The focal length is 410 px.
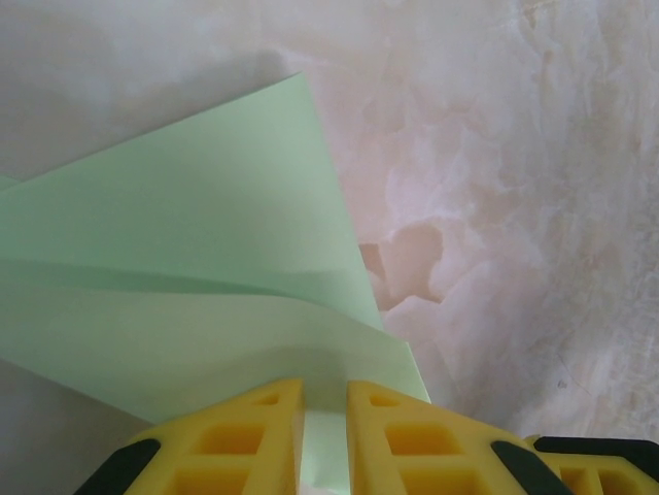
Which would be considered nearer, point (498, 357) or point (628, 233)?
point (498, 357)

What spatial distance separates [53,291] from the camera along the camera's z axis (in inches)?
2.81

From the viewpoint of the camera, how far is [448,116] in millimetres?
128

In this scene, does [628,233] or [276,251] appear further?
[628,233]

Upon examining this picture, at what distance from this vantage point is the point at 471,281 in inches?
5.90

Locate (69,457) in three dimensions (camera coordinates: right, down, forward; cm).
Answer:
(-4.7, 3.8, 7.4)

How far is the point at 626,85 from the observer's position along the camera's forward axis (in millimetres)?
221

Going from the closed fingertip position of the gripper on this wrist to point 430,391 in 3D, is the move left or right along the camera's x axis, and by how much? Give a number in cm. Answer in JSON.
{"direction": "right", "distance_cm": 3.8}

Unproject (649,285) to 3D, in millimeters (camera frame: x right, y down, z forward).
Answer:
(254, 26, 311)

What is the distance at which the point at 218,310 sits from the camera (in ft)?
0.286

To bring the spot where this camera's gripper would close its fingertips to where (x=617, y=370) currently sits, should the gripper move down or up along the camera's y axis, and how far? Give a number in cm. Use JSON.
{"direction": "down", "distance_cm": 5.2}

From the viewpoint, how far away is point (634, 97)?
23.1cm

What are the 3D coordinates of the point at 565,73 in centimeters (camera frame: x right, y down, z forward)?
(10.5, -7.7, 17.4)

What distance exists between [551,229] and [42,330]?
19.5 centimetres

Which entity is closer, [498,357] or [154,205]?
[154,205]

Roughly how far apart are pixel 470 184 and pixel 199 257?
9.8cm

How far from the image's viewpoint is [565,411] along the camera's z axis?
0.235 metres

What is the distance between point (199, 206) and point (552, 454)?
0.427 ft

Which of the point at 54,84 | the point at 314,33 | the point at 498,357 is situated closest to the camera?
the point at 54,84

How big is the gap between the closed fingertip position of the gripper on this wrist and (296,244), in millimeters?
37

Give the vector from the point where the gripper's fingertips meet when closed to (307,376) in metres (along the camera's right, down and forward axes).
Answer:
(-0.005, -0.004, 0.005)

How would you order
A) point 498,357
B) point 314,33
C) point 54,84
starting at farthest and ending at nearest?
1. point 498,357
2. point 314,33
3. point 54,84

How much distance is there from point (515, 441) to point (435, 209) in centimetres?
7.9

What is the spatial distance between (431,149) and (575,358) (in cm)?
17.9

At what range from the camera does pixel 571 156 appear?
0.622 ft

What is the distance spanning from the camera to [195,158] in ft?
0.265

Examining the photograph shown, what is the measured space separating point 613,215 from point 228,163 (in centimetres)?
24.4
